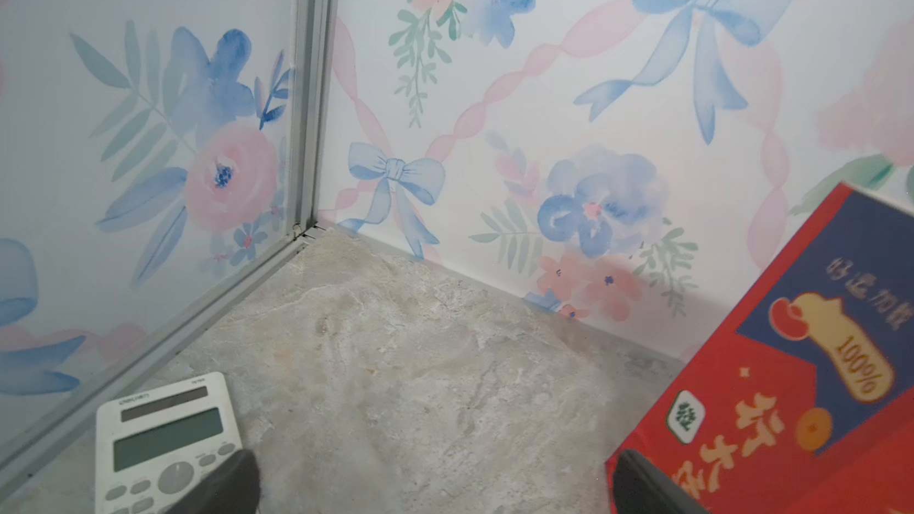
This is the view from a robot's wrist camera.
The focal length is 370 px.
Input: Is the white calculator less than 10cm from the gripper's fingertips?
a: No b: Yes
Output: a
